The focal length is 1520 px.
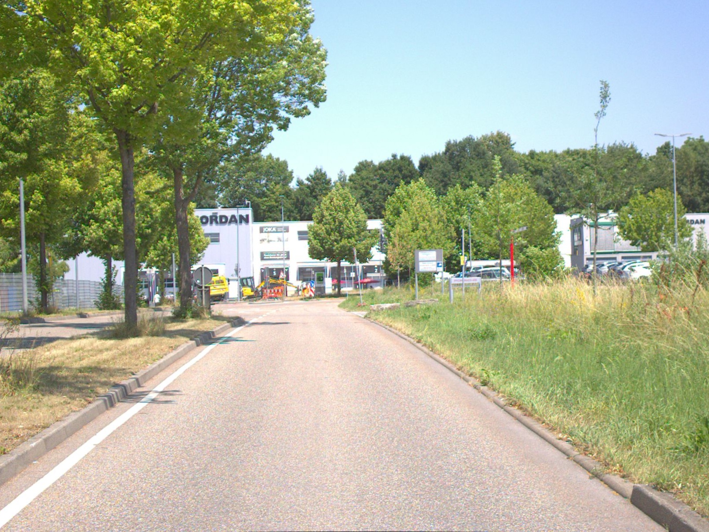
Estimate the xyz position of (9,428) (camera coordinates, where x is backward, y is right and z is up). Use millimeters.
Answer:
(-12623, -2863, -1340)

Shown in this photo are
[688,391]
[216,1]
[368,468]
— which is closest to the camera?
[368,468]

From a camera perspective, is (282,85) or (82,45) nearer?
(82,45)

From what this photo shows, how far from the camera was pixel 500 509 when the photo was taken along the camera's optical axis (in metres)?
9.01

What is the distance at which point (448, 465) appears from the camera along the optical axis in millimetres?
11075

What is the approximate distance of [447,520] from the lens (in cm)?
873

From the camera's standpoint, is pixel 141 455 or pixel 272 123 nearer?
pixel 141 455

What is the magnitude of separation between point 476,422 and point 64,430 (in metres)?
3.77

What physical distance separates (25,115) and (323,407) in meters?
29.0

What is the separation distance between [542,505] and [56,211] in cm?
4560

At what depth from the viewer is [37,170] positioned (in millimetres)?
44943

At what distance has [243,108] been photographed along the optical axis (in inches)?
1625

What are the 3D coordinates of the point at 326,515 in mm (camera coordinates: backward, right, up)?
(-8938, -164, -1456)

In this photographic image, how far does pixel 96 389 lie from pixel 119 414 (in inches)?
41.5

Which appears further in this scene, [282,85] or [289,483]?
[282,85]

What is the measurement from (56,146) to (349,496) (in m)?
35.6

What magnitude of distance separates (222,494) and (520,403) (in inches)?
229

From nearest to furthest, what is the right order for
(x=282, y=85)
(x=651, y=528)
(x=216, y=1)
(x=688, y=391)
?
(x=651, y=528) → (x=688, y=391) → (x=216, y=1) → (x=282, y=85)

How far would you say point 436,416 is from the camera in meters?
14.6

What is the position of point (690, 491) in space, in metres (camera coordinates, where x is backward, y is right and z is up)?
(-8.65, 1.91, -1.28)

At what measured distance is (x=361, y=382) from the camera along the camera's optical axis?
18.7 m

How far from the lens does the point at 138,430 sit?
13.7 meters

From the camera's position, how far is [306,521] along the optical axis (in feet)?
28.5
